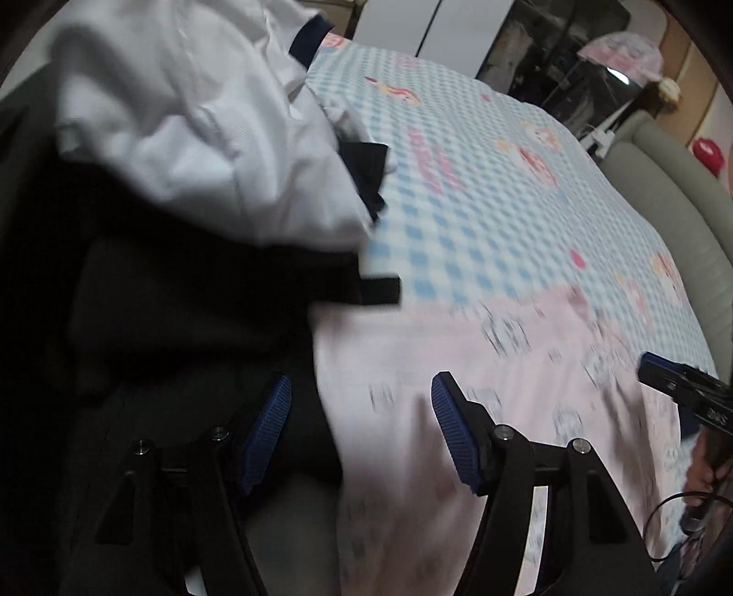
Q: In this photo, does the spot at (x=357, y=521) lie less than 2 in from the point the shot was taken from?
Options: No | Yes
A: No
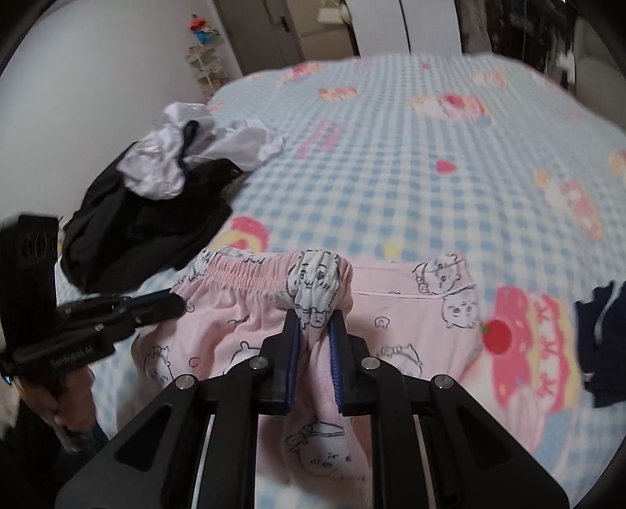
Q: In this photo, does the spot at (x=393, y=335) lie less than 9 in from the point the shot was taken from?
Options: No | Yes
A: Yes
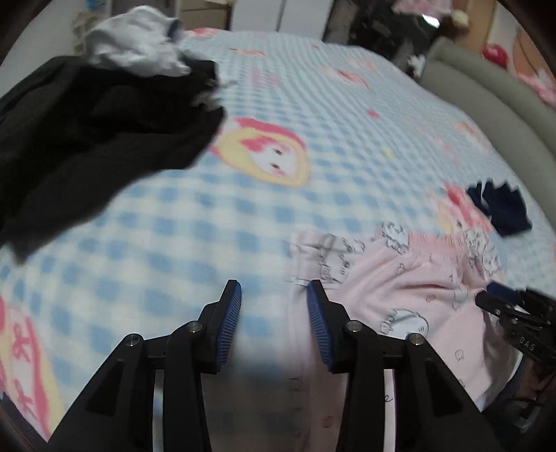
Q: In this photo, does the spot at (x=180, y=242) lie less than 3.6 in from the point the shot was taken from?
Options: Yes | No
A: No
